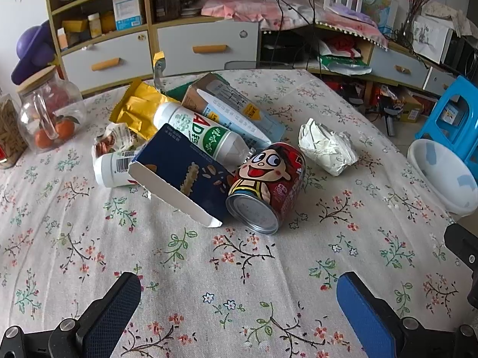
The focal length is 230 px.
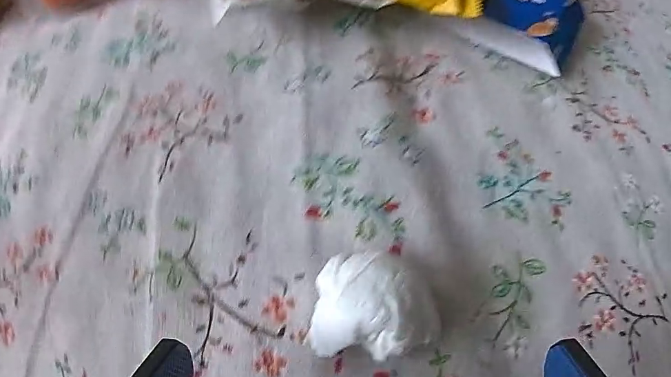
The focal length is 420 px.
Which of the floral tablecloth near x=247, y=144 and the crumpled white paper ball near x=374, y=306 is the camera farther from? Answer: the floral tablecloth
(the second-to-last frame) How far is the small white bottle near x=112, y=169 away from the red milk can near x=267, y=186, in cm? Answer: roughly 15.7 cm
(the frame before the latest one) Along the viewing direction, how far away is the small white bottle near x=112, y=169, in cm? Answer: roughly 21.4 cm
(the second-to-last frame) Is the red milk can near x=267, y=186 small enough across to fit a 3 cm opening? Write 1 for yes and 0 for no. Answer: 0
